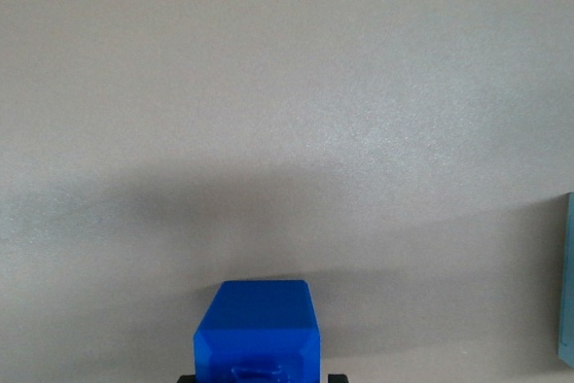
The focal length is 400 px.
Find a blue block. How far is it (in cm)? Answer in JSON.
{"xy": [256, 340], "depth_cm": 13.9}
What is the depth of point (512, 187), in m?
0.200
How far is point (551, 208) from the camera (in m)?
0.202
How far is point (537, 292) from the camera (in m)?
0.210
